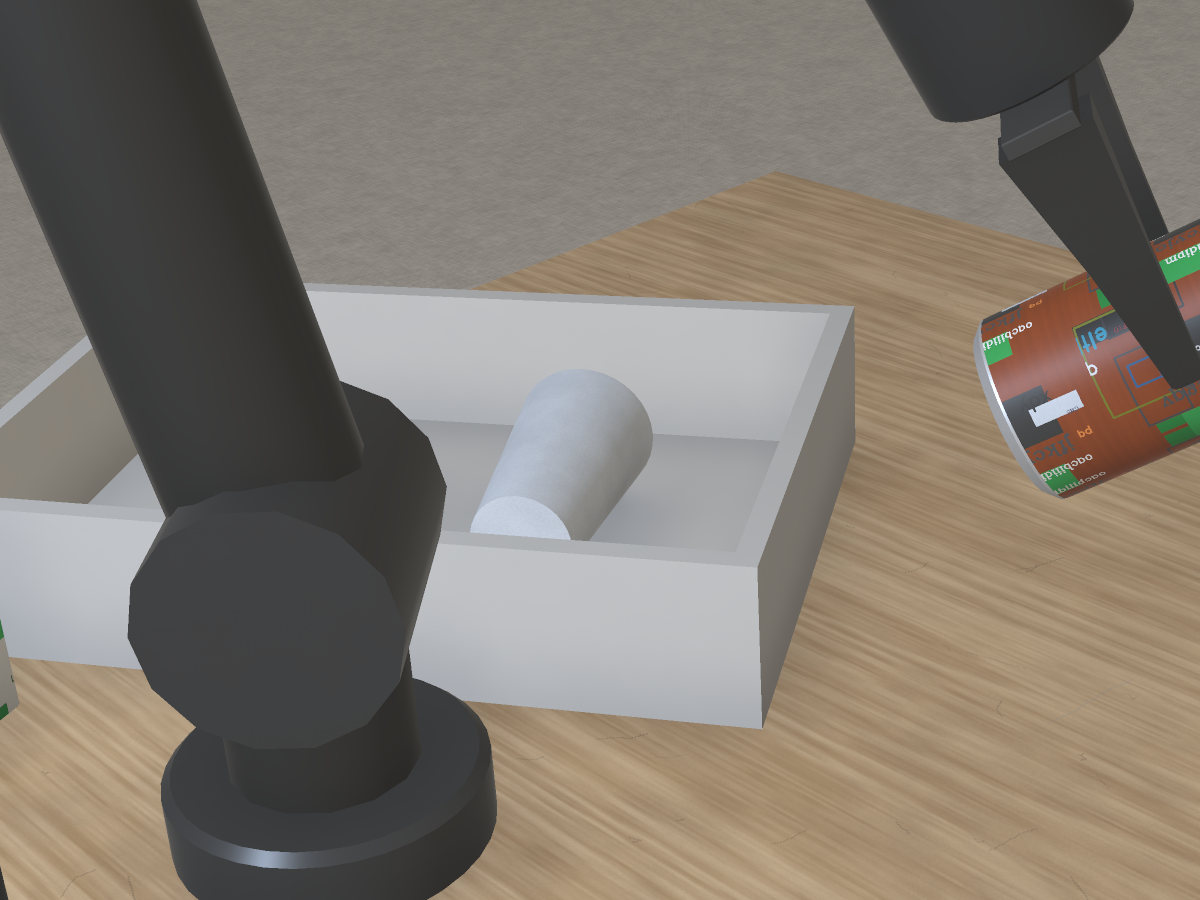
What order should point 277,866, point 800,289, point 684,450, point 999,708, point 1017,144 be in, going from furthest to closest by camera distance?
point 800,289
point 684,450
point 999,708
point 277,866
point 1017,144

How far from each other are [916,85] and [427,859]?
31.8 centimetres

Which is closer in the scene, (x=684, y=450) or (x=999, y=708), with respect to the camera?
(x=999, y=708)

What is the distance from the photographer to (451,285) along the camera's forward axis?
144.62 inches

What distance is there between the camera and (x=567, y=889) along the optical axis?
732mm

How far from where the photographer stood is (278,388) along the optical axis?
2.166ft

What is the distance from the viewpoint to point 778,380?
1020 mm

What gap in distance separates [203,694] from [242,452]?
8.7 cm

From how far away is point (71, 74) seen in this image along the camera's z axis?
0.60 meters

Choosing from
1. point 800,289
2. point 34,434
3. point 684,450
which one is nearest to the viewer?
point 34,434

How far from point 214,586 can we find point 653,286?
2.017 ft

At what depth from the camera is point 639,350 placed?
3.387 ft

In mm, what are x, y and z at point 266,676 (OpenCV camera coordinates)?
(-112, 76, 680)

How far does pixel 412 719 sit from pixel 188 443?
14.5 cm

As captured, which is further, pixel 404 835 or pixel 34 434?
pixel 34 434

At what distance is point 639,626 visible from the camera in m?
0.81

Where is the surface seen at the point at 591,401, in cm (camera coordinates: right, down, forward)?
(-0.4, -2.3, 94.6)

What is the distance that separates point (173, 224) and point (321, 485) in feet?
0.33

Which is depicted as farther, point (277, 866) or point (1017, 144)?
point (277, 866)

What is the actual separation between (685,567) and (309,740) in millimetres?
173

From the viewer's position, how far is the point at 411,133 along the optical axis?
4500mm

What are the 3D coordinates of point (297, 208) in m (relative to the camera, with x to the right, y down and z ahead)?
(-0.612, -0.489, 4.100)

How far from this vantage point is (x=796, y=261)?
49.73 inches
